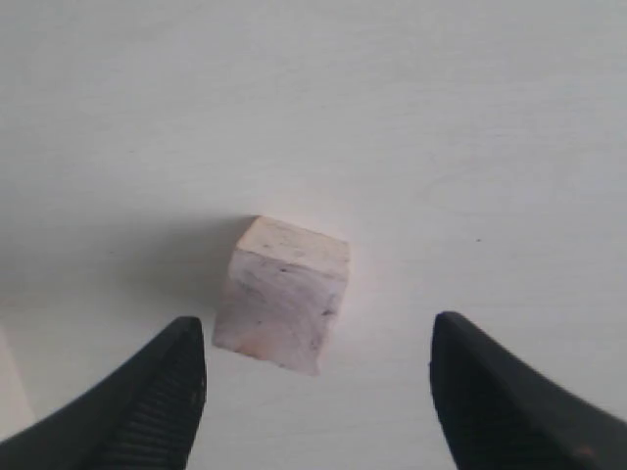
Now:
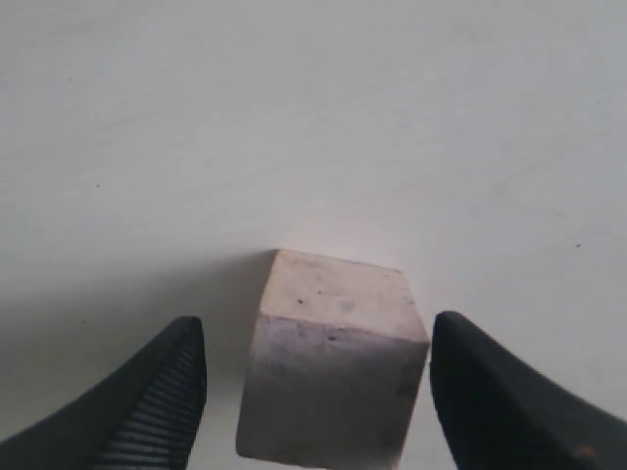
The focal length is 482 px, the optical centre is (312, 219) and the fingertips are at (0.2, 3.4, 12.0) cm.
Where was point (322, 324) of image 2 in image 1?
[277, 260]
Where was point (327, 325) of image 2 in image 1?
[280, 261]
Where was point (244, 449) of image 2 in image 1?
[217, 342]
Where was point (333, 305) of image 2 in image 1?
[289, 251]
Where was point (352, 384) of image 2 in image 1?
[291, 301]
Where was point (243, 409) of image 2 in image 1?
[219, 314]
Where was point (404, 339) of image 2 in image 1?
[331, 276]
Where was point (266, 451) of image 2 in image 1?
[232, 345]
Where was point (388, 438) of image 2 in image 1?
[315, 344]
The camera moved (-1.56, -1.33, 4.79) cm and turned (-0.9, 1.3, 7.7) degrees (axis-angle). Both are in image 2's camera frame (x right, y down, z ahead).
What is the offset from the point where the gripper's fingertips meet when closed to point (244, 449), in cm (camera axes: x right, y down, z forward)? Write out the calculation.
Same point in image 1: (217, 342)
Lens distortion: small
With the camera's turn undone = (217, 342) rotated by (0.9, -1.3, -7.7) degrees = (223, 347)
Parallax in y = 347 - 449 = -102 px
Pixels from centre = 347 - 219 = 128 px
Depth = (focal length * move down - pixels from centre * move ahead) / parallax = (482 * (-1.33) - 128 * 4.79) / (-102) = (-641.06 - 613.12) / (-102) = -1254.18 / (-102) = 12.3 cm
Right of the camera = (x - centre x) * depth / focal length = (244 - 312) * 12.3 / 482 = -1.7 cm
Down from the camera = (y - centre y) * depth / focal length = (449 - 219) * 12.3 / 482 = 5.9 cm
Offset = (right, down, depth) - fingertips = (-1.7, 5.9, 12.3) - (0.2, 3.4, 12.0) = (-1.9, 2.5, 0.3) cm
Between the fingers? no
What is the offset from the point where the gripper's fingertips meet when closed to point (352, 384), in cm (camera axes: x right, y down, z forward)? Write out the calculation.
Same point in image 1: (291, 301)
Lens distortion: small
With the camera's turn undone = (291, 301) rotated by (0.9, -1.3, -7.7) degrees = (291, 296)
Parallax in y = 296 - 384 = -88 px
Pixels from centre = 296 - 219 = 77 px
Depth = (focal length * move down - pixels from centre * move ahead) / parallax = (482 * (-1.33) - 77 * 4.79) / (-88) = (-641.06 - 368.83) / (-88) = -1009.89 / (-88) = 11.5 cm
Right of the camera = (x - centre x) * depth / focal length = (352 - 312) * 11.5 / 482 = 1.0 cm
Down from the camera = (y - centre y) * depth / focal length = (384 - 219) * 11.5 / 482 = 3.9 cm
Offset = (right, down, depth) - fingertips = (1.0, 3.9, 11.5) - (0.2, 3.4, 12.0) = (0.8, 0.5, -0.5) cm
Between the fingers? yes
